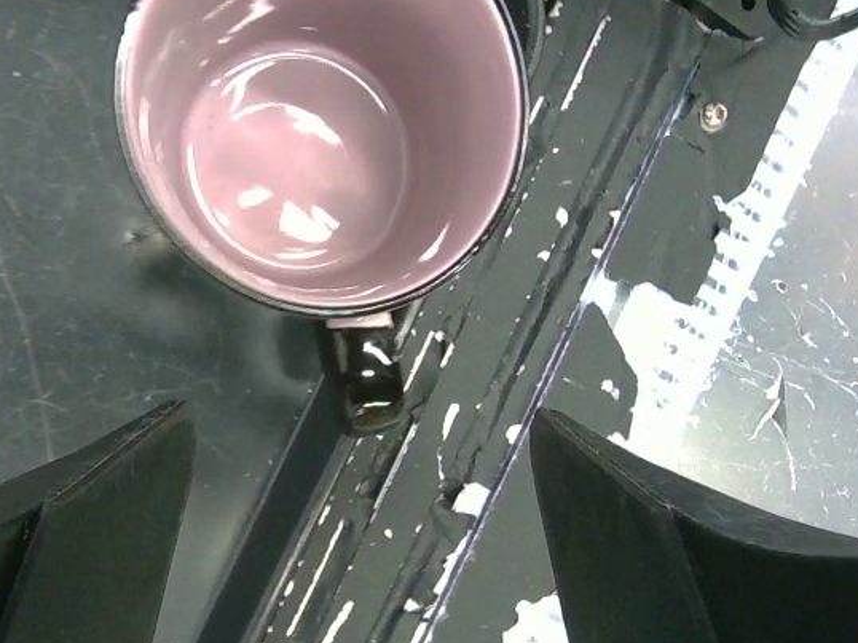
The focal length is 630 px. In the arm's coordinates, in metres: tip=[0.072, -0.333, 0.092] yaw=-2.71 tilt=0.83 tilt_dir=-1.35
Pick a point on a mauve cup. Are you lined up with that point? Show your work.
Mauve cup: at (324, 120)
Going straight down, the gripper lands at: (357, 414)
Gap right in the picture ≈ 0.000 m
Gap up in the picture ≈ 0.083 m
Picture right, in the arm's axes = (cos(yaw), sin(yaw)) = (cos(-2.71), sin(-2.71)) = (-0.908, -0.418)
Picture up, in the arm's axes = (-sin(yaw), cos(yaw)) = (0.418, -0.908)
Move = gap right × picture right + gap up × picture up = 0.000 × (-0.908, -0.418) + 0.083 × (0.418, -0.908) = (0.035, -0.075) m
Target = tip + move = (0.072, -0.333) + (0.035, -0.075) = (0.107, -0.408) m
Length of the move = √(0.035² + (-0.075)²) = 0.083 m
Lined up (within 0.02 m)? 0.083 ≥ 0.02, so no
